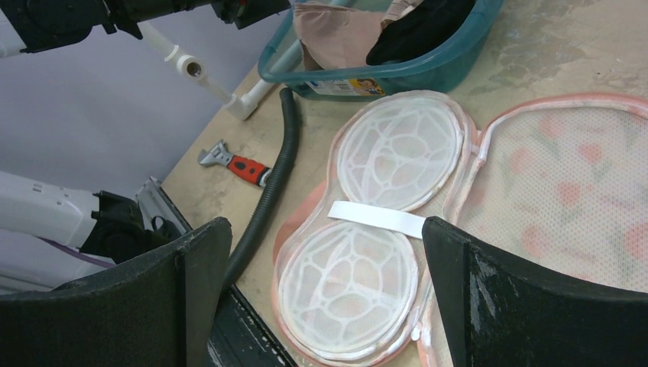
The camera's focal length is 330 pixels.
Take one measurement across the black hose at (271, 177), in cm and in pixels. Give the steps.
Actual span ≈ 28.2 cm
Edges: (243, 271), (295, 102)
Span in pixels = √((295 − 243)² + (271 − 102)²) = 177 px
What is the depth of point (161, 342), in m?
0.088
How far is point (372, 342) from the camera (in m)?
0.288
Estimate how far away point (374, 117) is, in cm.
41.8
